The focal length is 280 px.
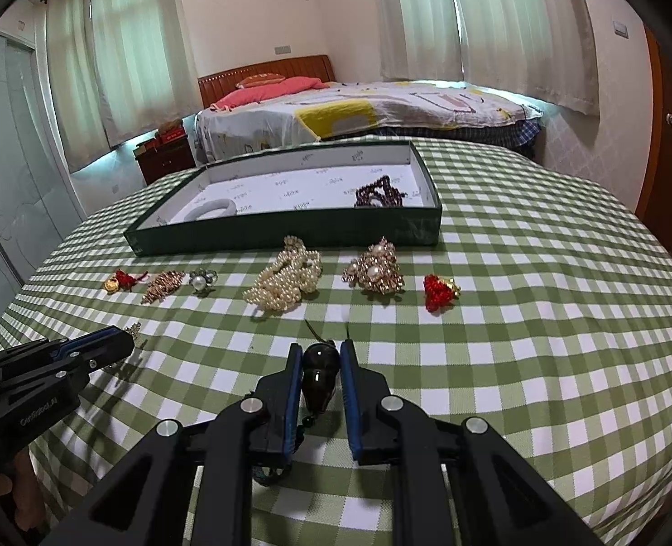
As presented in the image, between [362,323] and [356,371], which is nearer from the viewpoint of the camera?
[356,371]

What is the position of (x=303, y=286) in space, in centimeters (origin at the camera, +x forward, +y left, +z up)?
(18.2, 2.1, -0.9)

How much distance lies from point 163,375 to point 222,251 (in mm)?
135

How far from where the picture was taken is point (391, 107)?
2.172 ft

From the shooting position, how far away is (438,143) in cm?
52.1

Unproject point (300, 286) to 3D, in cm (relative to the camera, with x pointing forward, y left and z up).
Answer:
(18.3, 2.4, -0.9)

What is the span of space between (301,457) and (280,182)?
336mm

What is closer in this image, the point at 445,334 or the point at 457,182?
the point at 445,334

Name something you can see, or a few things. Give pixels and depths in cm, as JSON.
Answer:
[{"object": "red bead charm", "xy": [439, 290], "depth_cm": 16.1}, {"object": "round table", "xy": [555, 335], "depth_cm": 13.2}, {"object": "dark brown pendant", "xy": [319, 375], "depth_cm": 10.7}, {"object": "bed", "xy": [373, 108], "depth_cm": 63.3}, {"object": "pearl brooch", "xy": [376, 271], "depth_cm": 17.5}]

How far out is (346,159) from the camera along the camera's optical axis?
14.73 inches

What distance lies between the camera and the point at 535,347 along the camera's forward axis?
0.129m

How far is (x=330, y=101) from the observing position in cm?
68.7

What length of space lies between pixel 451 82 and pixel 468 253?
187.0 centimetres

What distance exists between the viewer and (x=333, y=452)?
0.106 meters

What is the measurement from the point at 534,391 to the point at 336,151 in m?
0.366

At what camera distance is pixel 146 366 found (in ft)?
0.489

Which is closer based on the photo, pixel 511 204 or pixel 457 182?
pixel 511 204

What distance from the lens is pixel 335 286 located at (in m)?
0.191
